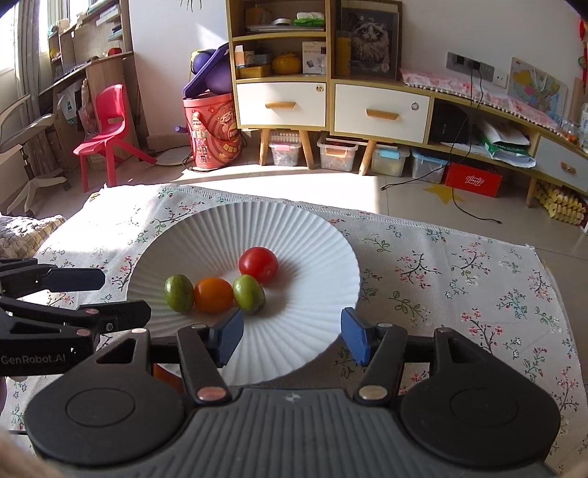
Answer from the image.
The floral cloth seen at x=459, y=279 should sit in the middle of the final image. Adding canvas is not allowed, only trimming: which side, left or right? -> Left
Sliding the floral cloth seen at x=459, y=279 straight sideways out of the frame, which way is the shorter trip, right or left? -> Right
